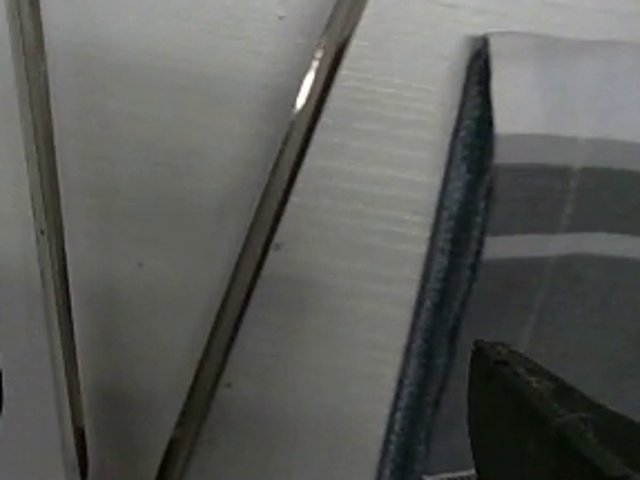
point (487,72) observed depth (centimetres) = 19.3
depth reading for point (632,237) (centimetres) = 20.6
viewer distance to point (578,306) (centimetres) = 20.8
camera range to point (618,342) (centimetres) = 21.3
